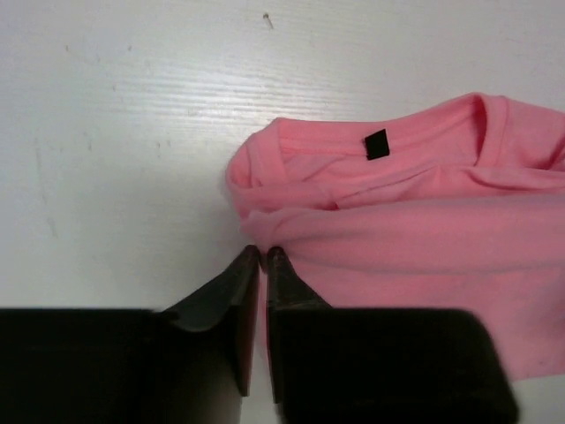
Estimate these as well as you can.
<question>farther from camera: the surface at <461, 82> or the surface at <359, 214>?
1: the surface at <359, 214>
2: the surface at <461, 82></question>
<answer>2</answer>
<question>Estimate the camera's range to the surface at <335, 56>.
1: 406 mm
2: 230 mm</question>
<answer>2</answer>
<question>what is distance of the surface at <76, 56> to the camera
1: 35 mm
2: 212 mm
3: 117 mm
4: 64 mm</question>
<answer>2</answer>
